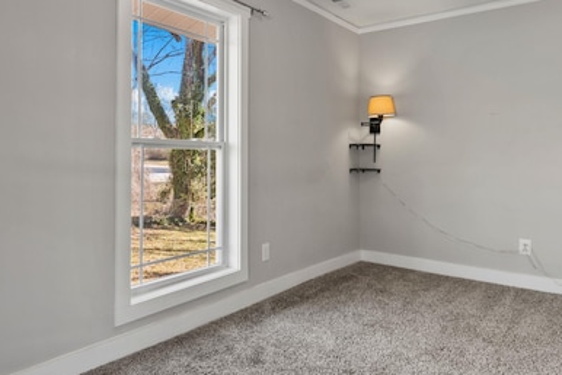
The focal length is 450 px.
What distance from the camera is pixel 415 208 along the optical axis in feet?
14.1

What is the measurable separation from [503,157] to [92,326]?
3.39m

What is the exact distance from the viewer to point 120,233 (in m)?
2.22

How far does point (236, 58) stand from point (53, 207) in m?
1.61

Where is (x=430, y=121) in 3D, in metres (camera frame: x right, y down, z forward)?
(1.33, -0.61, 4.20)

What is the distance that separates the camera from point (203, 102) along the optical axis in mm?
2925

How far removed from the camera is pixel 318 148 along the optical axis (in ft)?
12.8

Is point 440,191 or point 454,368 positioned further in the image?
point 440,191

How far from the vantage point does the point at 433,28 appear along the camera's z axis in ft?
13.5

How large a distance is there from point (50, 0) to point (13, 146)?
2.25ft

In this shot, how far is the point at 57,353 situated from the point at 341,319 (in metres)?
1.71

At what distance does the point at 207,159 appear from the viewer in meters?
2.98

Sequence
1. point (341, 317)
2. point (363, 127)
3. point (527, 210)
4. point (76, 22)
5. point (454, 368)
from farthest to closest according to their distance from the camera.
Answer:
point (363, 127) → point (527, 210) → point (341, 317) → point (454, 368) → point (76, 22)

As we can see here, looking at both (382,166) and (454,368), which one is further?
(382,166)

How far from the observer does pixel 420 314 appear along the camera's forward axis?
122 inches

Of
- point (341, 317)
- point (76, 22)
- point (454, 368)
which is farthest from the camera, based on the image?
point (341, 317)

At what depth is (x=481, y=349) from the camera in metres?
2.61

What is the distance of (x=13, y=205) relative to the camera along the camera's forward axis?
1.79m

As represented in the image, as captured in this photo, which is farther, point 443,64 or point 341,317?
point 443,64

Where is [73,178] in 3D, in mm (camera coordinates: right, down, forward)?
(-981, -45, 2006)

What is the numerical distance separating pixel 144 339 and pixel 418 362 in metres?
1.43

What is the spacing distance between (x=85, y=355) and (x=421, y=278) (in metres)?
2.84

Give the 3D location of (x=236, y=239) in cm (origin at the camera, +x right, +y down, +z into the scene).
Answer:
(-32, 35, 306)
